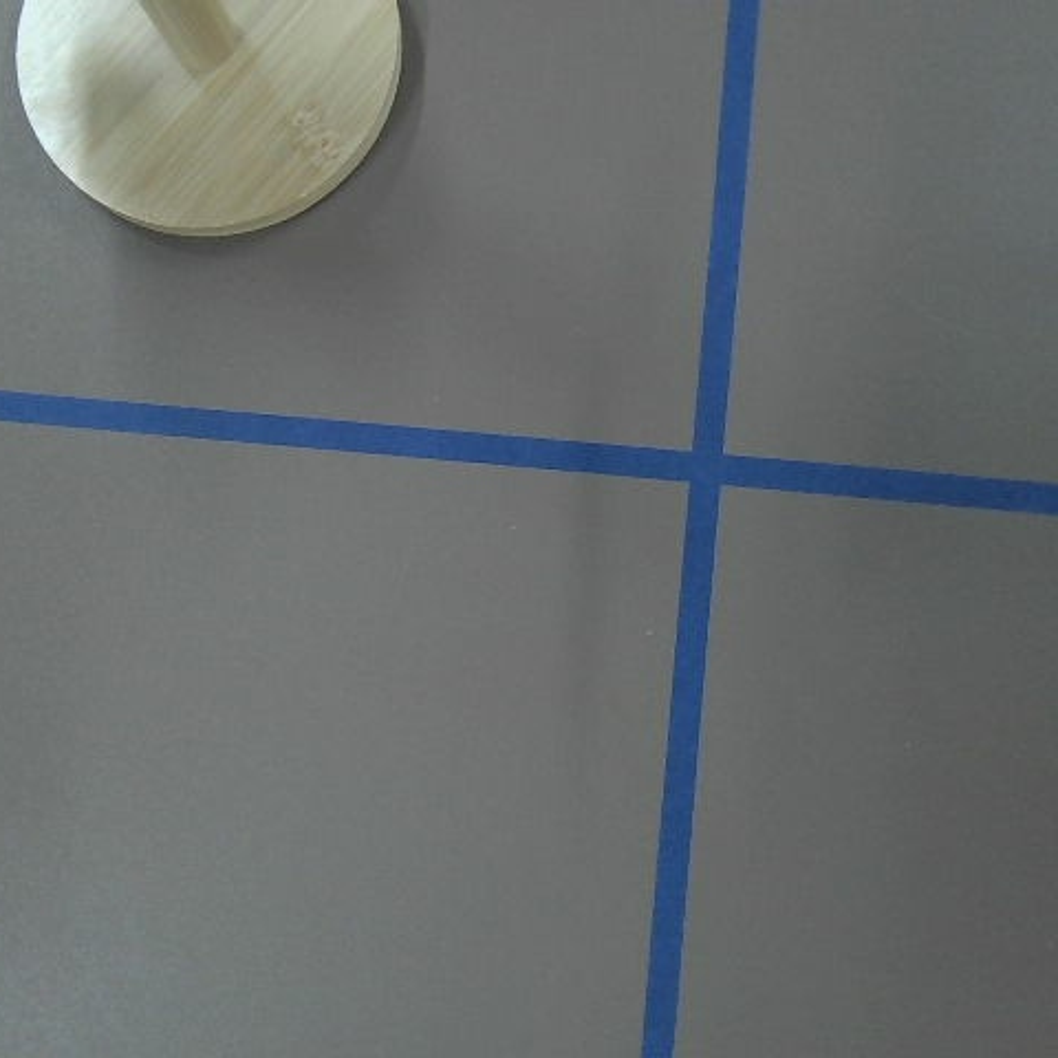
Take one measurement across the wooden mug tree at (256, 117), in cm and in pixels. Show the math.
Real size ≈ 12.1 cm
Edge pixels: (29, 117), (384, 117)
Apparent size = 384 − 29 = 355 px
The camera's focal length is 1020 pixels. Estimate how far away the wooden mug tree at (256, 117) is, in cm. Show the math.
Distance = focal length × real size ÷ apparent size = 1020 × 12.1 ÷ 355 = 34.8 cm
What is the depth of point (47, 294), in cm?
35.1
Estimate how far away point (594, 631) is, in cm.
33.2
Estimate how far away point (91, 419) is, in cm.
34.7
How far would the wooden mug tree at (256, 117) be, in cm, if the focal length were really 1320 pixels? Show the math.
Distance = focal length × real size ÷ apparent size = 1320 × 12.1 ÷ 355 = 45.0 cm
